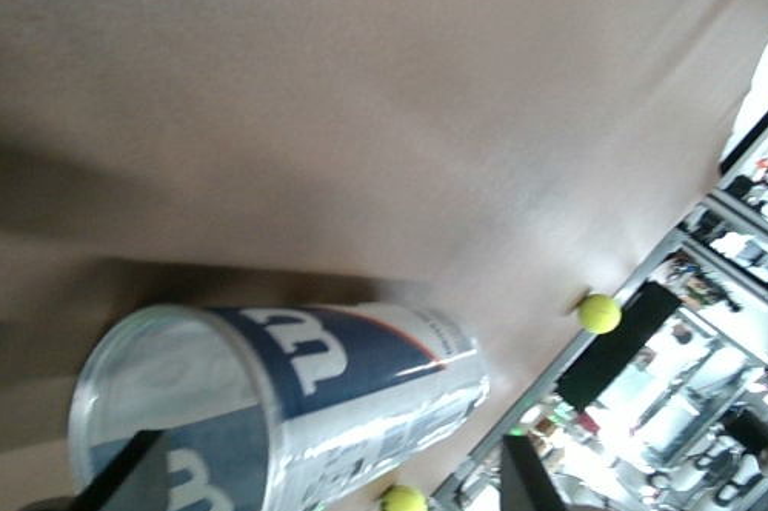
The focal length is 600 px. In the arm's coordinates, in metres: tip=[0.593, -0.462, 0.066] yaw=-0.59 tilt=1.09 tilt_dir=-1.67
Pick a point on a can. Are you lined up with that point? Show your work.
Can: at (287, 407)
Going straight down, the gripper lands at: (314, 446)
Gap right in the image ≈ 0.001 m
Gap up in the image ≈ 0.014 m
Image right, in the arm's axes = (cos(yaw), sin(yaw)) = (cos(-0.59), sin(-0.59)) = (0.831, -0.556)
Image up, in the arm's axes = (-sin(yaw), cos(yaw)) = (0.556, 0.831)
Move = gap right × image right + gap up × image up = 0.001 × (0.831, -0.556) + 0.014 × (0.556, 0.831) = (0.009, 0.011) m
Goal = tip + move = (0.593, -0.462) + (0.009, 0.011) = (0.602, -0.451) m
Distance to move = √(0.009² + 0.011²) = 0.014 m
Lined up (within 0.02 m)? 0.014 < 0.02, so yes
